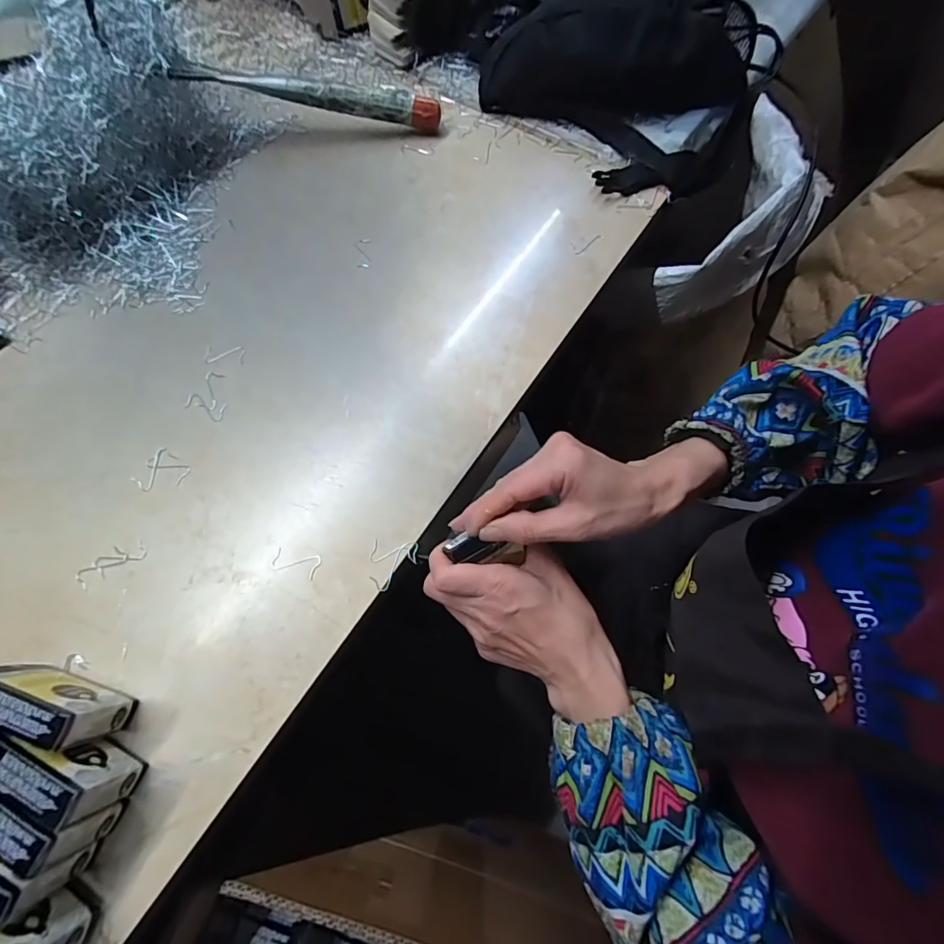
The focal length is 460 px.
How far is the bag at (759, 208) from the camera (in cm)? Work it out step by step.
Edge pixels: (788, 118), (664, 324)
Real span ≈ 27.0 cm
Span in the image = √((788 - 664)² + (324 - 118)²) = 240 px
Depth = focal length × real span / span in the image = 460 × 27.0 / 240 = 51.8 cm
